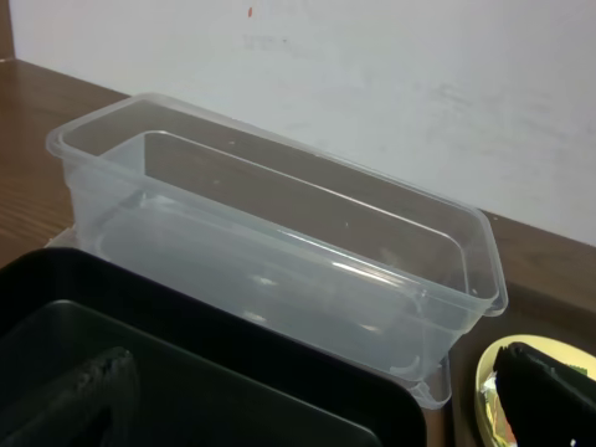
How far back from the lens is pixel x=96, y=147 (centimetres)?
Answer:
30.7 centimetres
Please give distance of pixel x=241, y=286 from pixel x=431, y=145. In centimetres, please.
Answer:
39.4 centimetres
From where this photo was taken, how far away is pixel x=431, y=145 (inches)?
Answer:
22.4 inches
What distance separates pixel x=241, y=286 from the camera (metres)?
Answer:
0.292 metres
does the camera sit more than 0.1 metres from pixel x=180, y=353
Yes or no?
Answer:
yes
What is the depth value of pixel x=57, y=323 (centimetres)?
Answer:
26.8 centimetres
